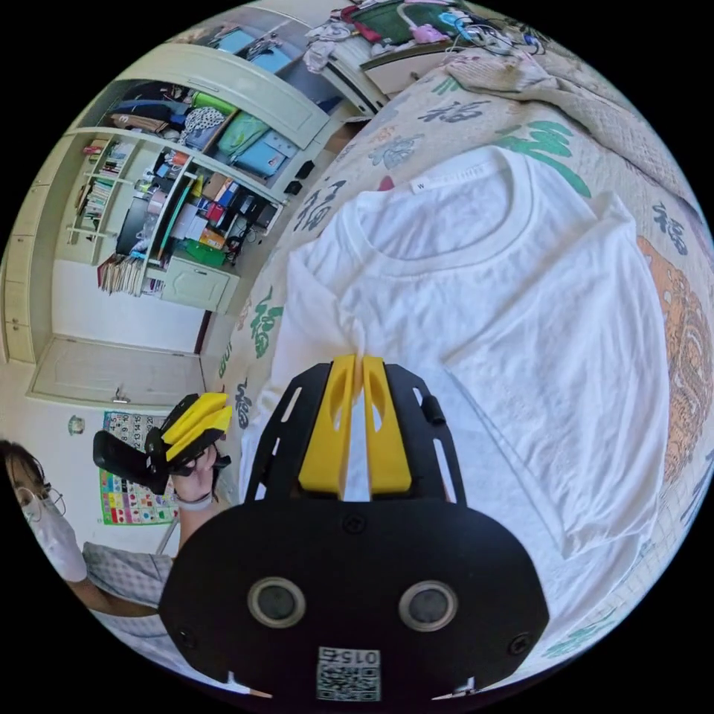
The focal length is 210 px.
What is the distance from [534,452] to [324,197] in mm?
444

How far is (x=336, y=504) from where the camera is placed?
1.91 inches

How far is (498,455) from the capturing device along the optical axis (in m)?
0.123

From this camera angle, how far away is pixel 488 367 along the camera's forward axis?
0.449 ft

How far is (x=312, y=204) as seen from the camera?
32.0 centimetres

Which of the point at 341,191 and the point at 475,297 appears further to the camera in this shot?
the point at 341,191

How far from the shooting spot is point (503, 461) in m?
0.120

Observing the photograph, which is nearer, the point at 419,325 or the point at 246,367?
the point at 419,325

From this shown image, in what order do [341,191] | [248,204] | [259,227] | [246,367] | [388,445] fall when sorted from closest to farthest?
[388,445]
[341,191]
[246,367]
[248,204]
[259,227]

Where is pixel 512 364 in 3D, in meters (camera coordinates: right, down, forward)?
(0.110, 0.001, 0.126)

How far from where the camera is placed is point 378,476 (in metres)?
0.061

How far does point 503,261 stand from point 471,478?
17.1 centimetres

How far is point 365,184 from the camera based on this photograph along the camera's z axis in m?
0.242

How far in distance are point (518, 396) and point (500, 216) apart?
0.151m

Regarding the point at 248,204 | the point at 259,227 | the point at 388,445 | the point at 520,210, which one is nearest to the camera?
the point at 388,445

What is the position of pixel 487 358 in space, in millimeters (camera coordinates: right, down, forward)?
(95, -3, 138)

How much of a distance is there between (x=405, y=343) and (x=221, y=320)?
7.836 ft

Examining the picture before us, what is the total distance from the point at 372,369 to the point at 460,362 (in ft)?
0.268

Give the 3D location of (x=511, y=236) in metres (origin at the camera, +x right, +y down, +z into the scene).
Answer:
(0.127, -0.104, 0.128)

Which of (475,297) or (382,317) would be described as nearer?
(475,297)

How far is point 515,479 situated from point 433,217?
236mm

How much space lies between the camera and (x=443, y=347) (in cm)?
15.9

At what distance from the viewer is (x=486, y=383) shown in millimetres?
136
